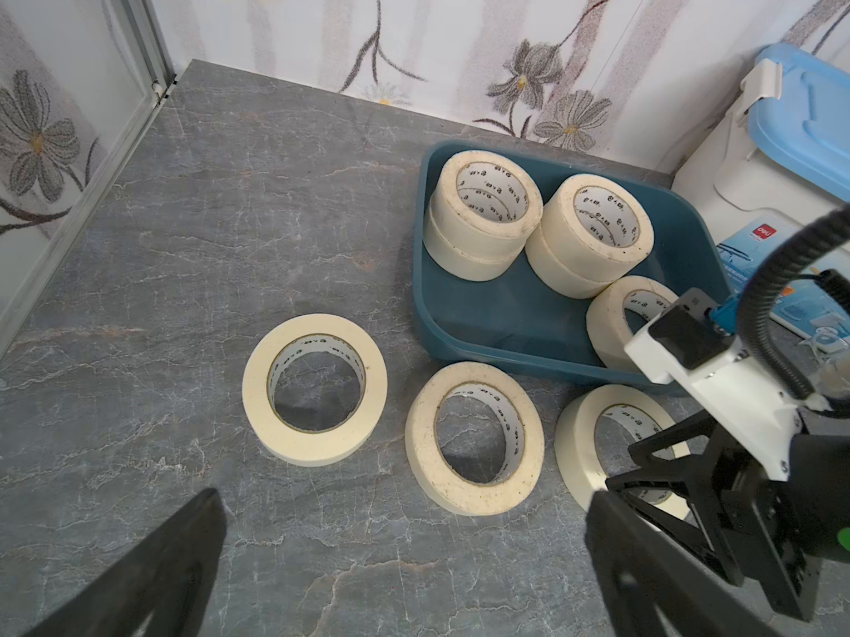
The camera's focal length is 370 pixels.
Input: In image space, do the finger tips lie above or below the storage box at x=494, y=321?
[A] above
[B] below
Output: [B] below
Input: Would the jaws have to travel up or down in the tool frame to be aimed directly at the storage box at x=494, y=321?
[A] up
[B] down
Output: [B] down
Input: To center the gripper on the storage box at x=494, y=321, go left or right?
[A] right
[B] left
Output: [A] right
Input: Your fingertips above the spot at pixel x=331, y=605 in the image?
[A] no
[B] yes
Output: [B] yes
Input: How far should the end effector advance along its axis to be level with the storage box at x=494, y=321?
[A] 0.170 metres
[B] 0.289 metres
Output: [B] 0.289 metres
